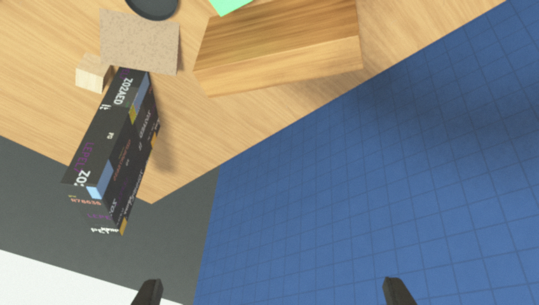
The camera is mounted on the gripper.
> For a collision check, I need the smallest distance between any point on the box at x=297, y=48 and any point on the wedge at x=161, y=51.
4.4 cm
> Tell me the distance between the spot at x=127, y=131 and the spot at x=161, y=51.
12.1 cm
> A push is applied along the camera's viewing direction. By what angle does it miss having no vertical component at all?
37 degrees
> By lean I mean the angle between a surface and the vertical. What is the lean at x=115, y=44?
62 degrees
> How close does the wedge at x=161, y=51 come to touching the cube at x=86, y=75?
2.4 cm
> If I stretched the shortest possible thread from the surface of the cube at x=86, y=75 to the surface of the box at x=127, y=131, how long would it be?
1.3 cm
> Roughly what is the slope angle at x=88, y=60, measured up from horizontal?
90 degrees
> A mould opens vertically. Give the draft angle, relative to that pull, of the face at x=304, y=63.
90 degrees
